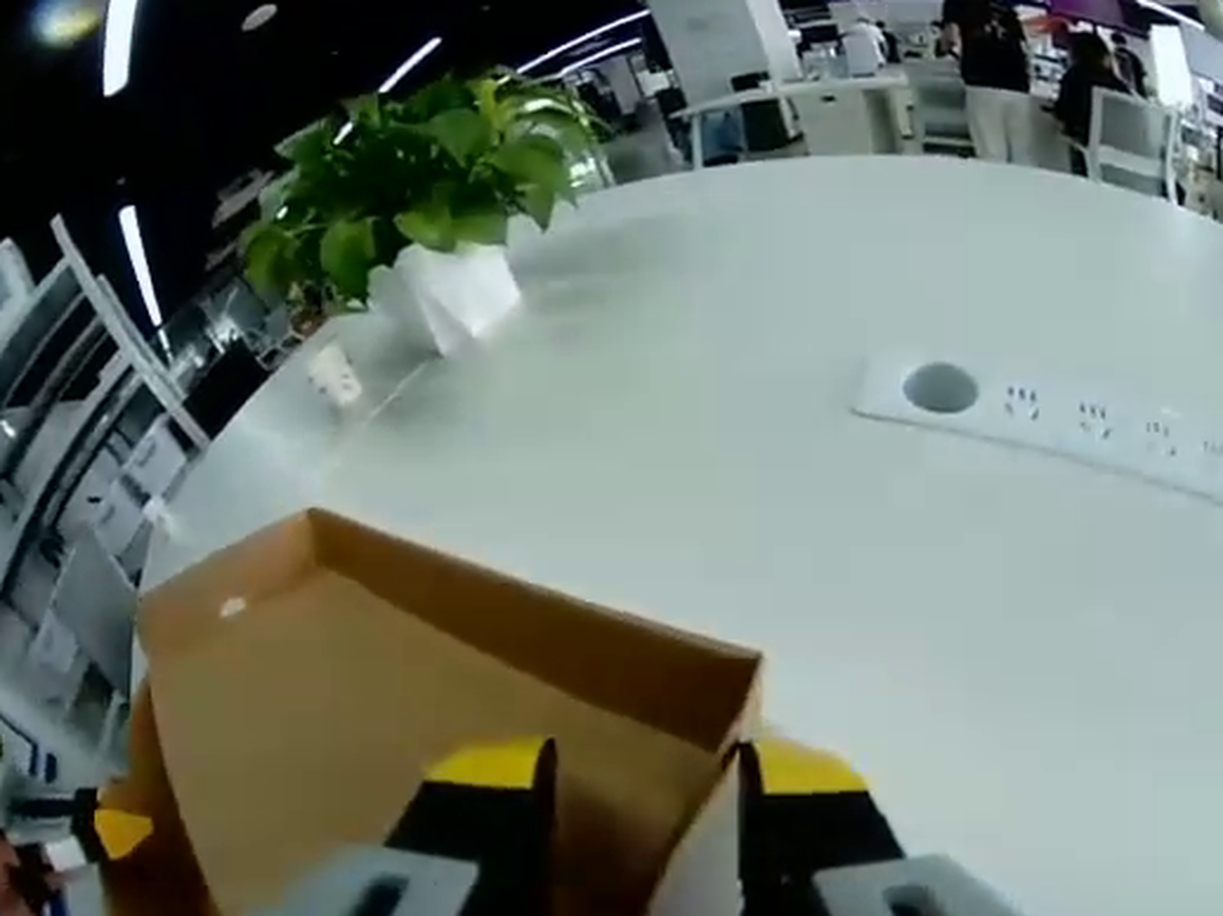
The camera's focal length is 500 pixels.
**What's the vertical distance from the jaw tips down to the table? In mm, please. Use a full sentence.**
The tool tip's height over the table is 37 mm.

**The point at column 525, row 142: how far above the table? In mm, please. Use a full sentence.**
The point at column 525, row 142 is 165 mm above the table.

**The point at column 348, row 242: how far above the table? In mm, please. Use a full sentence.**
Measured up from the table, the point at column 348, row 242 is at 167 mm.

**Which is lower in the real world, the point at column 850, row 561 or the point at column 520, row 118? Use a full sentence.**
Of the point at column 850, row 561 and the point at column 520, row 118, the point at column 850, row 561 is lower.

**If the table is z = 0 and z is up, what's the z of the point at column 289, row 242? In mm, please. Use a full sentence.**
The point at column 289, row 242 is 207 mm above the table.

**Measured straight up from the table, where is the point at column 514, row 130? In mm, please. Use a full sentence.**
Relative to the table, the height of the point at column 514, row 130 is 181 mm.

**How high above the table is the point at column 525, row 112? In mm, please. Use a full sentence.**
The point at column 525, row 112 is 193 mm above the table.

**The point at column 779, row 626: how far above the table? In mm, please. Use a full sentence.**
Measured up from the table, the point at column 779, row 626 is at 0 mm.

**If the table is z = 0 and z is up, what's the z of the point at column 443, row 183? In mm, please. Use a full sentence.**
Relative to the table, the height of the point at column 443, row 183 is 166 mm.

